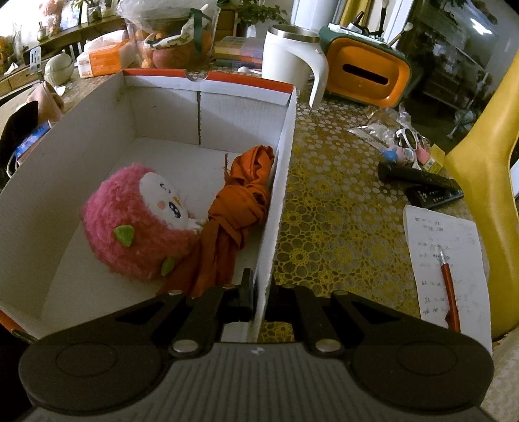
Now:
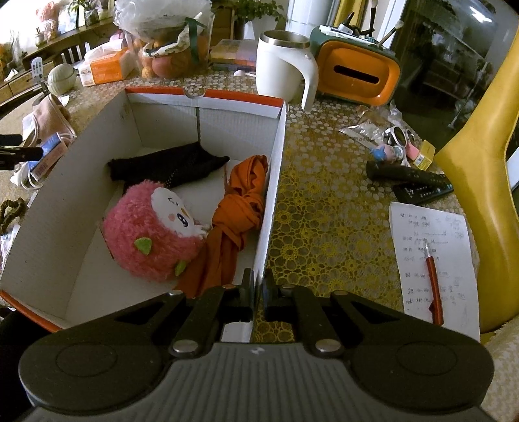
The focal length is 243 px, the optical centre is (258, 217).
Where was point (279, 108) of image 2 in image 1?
[288, 94]
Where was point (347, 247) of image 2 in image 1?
[361, 252]
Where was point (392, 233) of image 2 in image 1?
[406, 238]
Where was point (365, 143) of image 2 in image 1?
[375, 145]
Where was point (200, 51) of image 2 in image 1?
[204, 45]
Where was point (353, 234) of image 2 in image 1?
[367, 238]
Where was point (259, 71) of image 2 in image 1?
[266, 66]
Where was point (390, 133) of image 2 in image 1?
[401, 135]
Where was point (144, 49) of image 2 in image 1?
[146, 41]
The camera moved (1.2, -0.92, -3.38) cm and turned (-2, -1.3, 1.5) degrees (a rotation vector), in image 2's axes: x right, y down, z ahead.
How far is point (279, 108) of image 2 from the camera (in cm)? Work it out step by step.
In image 1: (288, 94)
Lens distortion: too large to triangulate
Estimated depth ≈ 25.2 cm
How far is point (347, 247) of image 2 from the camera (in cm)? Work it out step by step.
In image 1: (361, 252)
Lens distortion: too large to triangulate
Estimated depth ≈ 28.1 cm
